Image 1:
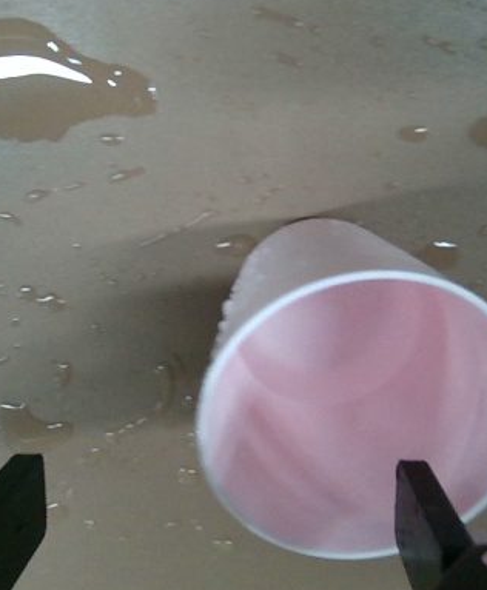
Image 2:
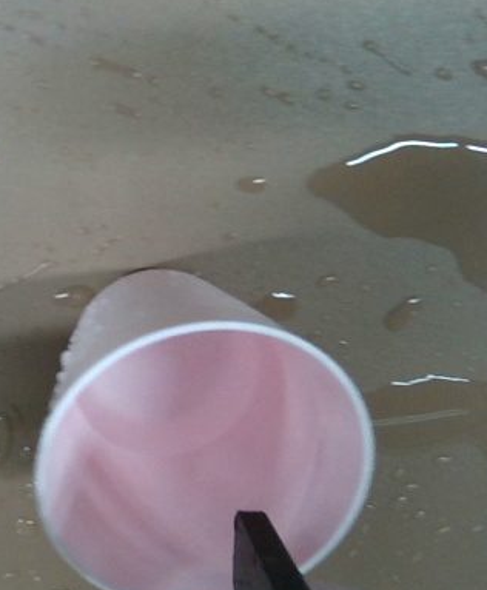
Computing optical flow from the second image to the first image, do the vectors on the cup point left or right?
right
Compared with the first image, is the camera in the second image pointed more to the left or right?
right
